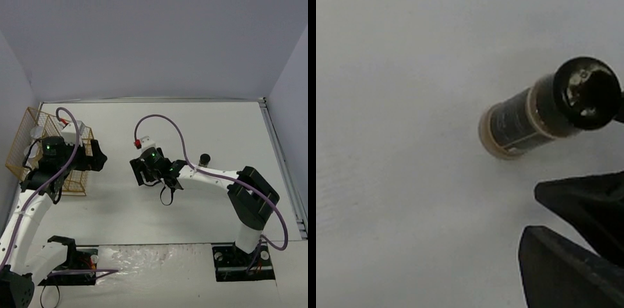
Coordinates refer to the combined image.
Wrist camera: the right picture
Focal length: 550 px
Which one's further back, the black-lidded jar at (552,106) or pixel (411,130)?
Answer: Pixel (411,130)
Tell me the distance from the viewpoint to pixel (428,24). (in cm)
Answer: 39.4 cm
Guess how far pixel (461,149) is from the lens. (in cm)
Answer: 38.5 cm
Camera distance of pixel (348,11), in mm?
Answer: 372 mm
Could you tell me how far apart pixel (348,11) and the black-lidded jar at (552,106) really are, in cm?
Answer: 16.2 cm
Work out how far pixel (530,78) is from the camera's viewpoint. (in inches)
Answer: 16.4 in
